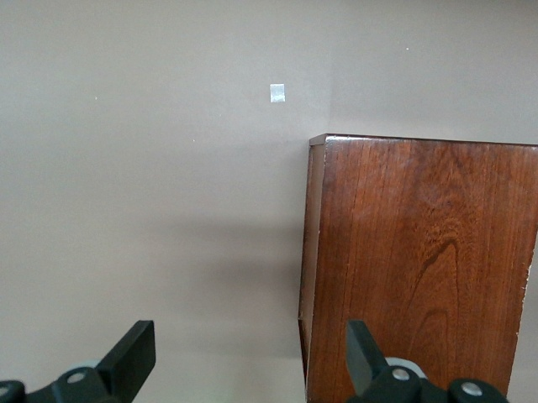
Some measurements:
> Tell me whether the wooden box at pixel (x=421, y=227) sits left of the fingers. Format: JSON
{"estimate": false}
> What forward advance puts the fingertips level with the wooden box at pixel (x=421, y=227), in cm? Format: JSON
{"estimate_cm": 21.5}
